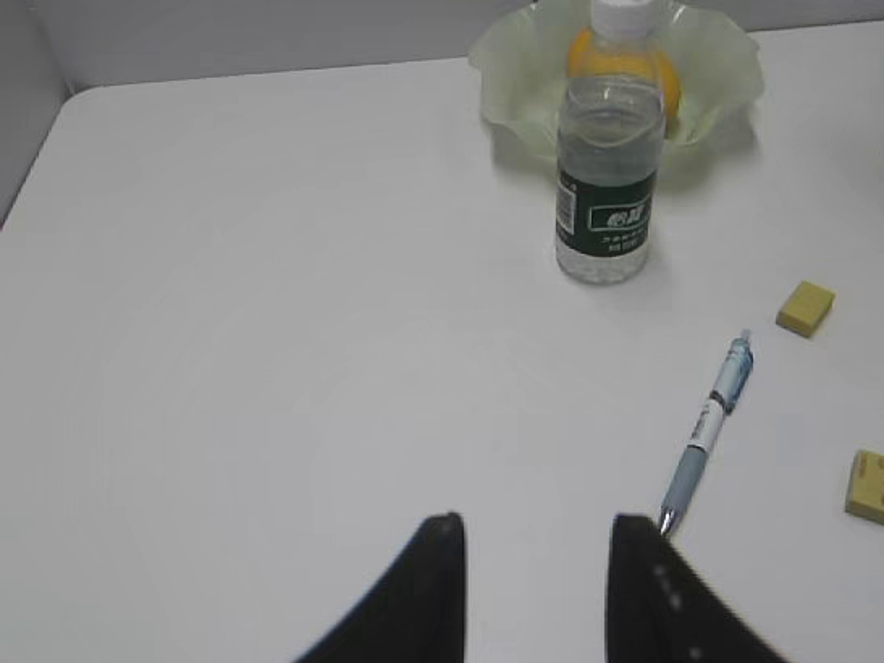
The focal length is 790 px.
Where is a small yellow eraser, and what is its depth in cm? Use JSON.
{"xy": [875, 485], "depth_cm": 38.7}
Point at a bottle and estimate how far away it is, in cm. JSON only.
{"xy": [611, 112], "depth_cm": 41.9}
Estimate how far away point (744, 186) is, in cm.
56.2
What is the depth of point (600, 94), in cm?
41.8
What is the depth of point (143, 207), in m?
0.567
